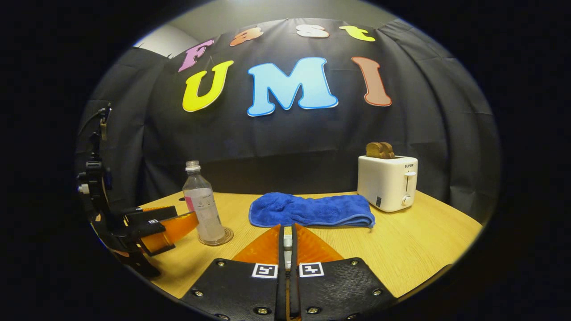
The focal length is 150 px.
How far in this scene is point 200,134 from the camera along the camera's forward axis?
49.0 centimetres

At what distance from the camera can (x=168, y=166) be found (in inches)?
20.23

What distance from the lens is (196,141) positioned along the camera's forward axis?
49.8 cm

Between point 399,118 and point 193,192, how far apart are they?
0.664 meters

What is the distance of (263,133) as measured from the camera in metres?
0.454

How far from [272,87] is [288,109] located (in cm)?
11.6

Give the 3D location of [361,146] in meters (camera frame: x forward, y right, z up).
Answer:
(0.425, 0.249, 0.066)

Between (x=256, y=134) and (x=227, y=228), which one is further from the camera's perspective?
(x=256, y=134)

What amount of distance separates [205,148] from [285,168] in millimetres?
326

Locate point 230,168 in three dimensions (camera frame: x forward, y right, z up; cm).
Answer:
(49.0, -20.1, -1.8)

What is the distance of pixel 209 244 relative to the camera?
0.578 feet

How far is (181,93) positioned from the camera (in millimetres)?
490

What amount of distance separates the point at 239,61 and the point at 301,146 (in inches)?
20.63

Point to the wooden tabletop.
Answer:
(415, 249)

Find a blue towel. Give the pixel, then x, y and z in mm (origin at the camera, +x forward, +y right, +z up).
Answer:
(312, 209), at (283, 54, -107)

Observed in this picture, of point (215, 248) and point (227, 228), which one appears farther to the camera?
point (227, 228)

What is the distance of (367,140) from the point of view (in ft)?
1.389

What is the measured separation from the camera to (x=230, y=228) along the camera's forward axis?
244 millimetres

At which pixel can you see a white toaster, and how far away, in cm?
(387, 183), 24.0 cm

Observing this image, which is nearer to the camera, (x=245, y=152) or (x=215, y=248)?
(x=215, y=248)
